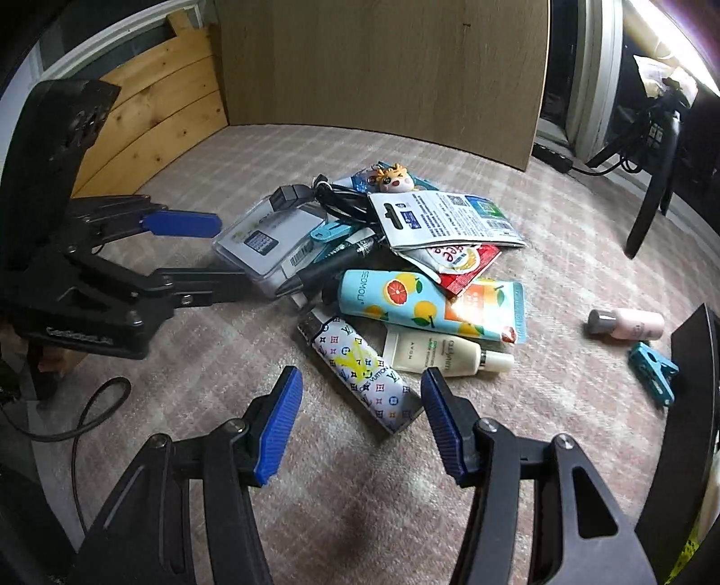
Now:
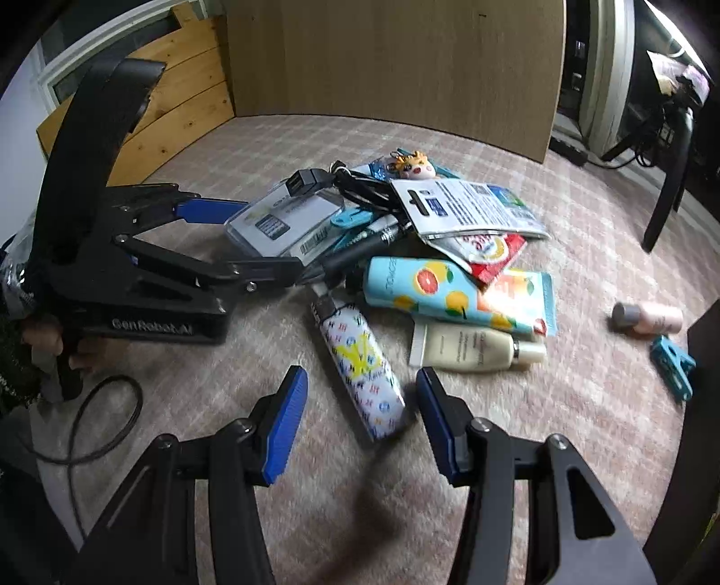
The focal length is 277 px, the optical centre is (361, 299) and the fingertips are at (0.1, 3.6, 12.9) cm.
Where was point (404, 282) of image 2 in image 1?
[375, 293]
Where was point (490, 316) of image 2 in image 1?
[458, 325]
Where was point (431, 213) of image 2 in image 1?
[405, 226]
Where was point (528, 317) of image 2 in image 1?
[497, 325]
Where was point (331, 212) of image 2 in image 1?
[316, 225]
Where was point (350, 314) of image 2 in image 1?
[338, 325]
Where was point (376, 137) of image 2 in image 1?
[361, 148]
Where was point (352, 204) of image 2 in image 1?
[333, 218]
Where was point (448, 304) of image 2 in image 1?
[416, 314]
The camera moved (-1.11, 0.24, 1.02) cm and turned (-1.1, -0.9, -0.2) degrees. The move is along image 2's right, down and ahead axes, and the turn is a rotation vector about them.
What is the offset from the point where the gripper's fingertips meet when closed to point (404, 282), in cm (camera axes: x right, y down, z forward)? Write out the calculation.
In image 1: (375, 293)
Lens distortion: small
Without the rotation = (375, 293) rotated by (1.1, 0.9, 0.2) degrees = (379, 288)
Disparity in x = 379 - 404 = -25 px
Pixels from centre = 379 - 361 = 18 px
Depth = (focal length * move right - pixels from centre * move ahead) / disparity = (277 * (-1.11) - 18 * 1.02) / (-25) = (-307.47 - 18.36) / (-25) = -325.83 / (-25) = 13.0 cm
Right of the camera = (x - centre x) * depth / focal length = (404 - 361) * 13.0 / 277 = 2.0 cm
Down from the camera = (y - centre y) * depth / focal length = (282 - 299) * 13.0 / 277 = -0.8 cm
From the fingertips = (right, down, depth) - fingertips = (2.0, -0.8, 13.0) - (0.1, 3.6, 12.9) = (1.9, -4.4, 0.1) cm
Would closing now pinch that exact spot? no
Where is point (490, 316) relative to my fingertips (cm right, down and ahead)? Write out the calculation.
In image 1: (458, 325)
Lens distortion: too large to triangulate
Depth by eye ~ 12.2 cm
Right of the camera ~ 6.2 cm
Down from the camera ~ 0.8 cm
From the fingertips = (right, down, depth) - fingertips = (6.2, 0.8, 12.2) - (0.1, 3.6, 12.9) = (6.1, -2.8, -0.7) cm
Would closing now pinch that exact spot? no
